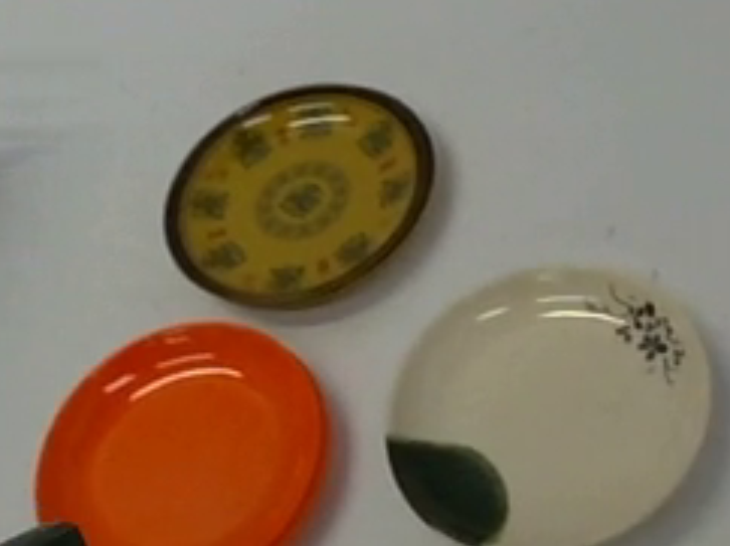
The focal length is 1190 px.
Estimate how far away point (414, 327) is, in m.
0.607
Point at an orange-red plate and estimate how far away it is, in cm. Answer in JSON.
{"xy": [182, 460], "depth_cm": 59.8}
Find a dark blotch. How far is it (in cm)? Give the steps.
Location: (457, 490)
Edge pixels: (389, 457), (506, 515)
Size in pixels = sqrt((506 - 389)**2 + (515 - 457)**2) = 131 px
Actual size ~ 6.1 cm
Depth = focal length * actual size / size in pixels = 1190 * 6.1 / 131 = 55.4 cm
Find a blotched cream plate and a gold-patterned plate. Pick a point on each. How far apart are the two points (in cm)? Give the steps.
Blotched cream plate: at (550, 405), depth ~ 56.3 cm
Gold-patterned plate: at (309, 185), depth ~ 66.5 cm
Offset across the image ~ 17.8 cm
Depth offset = 66.5 - 56.3 = 10.2 cm
Straight-line distance = sqrt(offset across the image**2 + depth offset**2) = sqrt(17.8**2 + 10.2**2) = 20.5 cm
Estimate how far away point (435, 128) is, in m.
0.668
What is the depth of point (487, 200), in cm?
63.3
